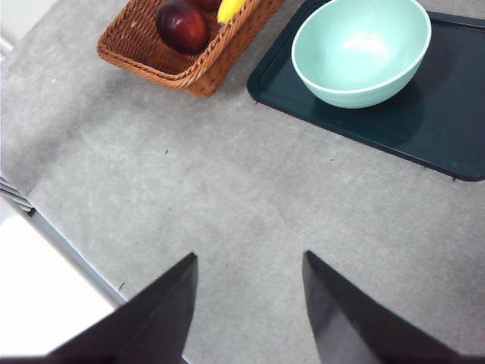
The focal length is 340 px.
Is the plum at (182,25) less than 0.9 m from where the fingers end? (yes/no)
Yes
